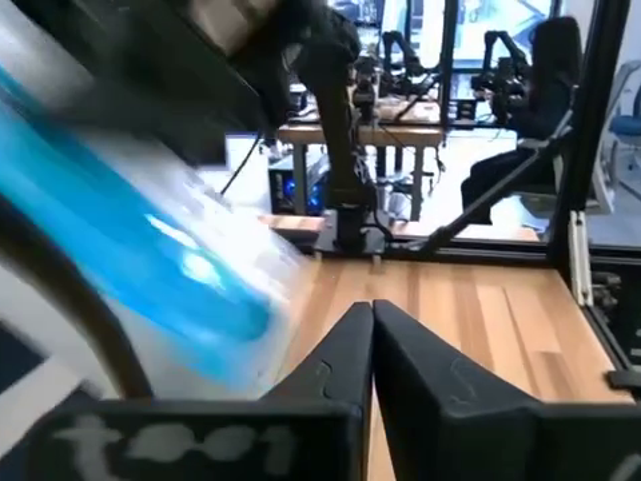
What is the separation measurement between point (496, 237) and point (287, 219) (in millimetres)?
423

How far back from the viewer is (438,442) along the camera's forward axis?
0.194 feet

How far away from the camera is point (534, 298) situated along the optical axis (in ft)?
2.154

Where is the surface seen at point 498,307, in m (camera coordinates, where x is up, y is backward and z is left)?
(-0.101, -0.636, -0.267)

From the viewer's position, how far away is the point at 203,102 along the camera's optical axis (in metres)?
0.170

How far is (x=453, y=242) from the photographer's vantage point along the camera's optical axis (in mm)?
811

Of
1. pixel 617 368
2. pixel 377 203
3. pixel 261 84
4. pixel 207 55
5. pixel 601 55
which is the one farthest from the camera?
pixel 377 203

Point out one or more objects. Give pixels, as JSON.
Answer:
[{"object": "organizer", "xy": [134, 254]}]

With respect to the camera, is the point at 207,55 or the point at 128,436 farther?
the point at 207,55

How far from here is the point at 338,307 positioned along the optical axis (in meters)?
0.652

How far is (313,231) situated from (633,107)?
200.90 inches

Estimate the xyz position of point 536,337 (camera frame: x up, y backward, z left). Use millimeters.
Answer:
(-130, -568, -290)

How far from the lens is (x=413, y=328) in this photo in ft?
0.287

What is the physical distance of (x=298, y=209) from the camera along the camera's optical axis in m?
2.431

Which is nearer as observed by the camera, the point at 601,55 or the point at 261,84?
the point at 261,84

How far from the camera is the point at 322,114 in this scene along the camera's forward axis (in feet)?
2.037

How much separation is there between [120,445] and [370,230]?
79.1 cm

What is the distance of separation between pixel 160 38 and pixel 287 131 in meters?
2.006
